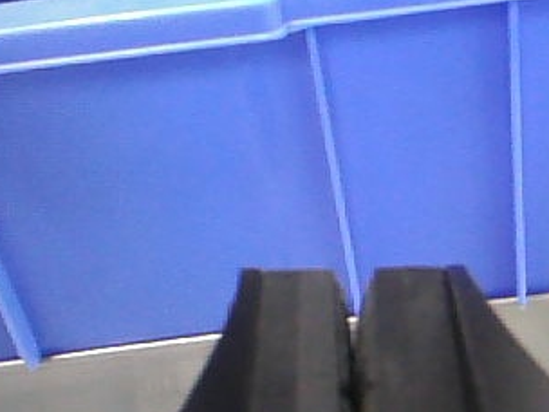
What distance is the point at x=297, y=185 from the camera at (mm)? approx. 332mm
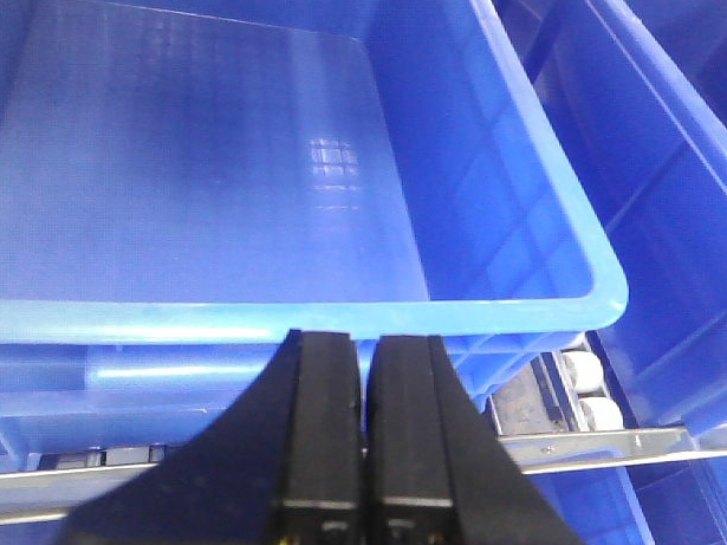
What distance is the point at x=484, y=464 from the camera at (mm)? approx. 82mm
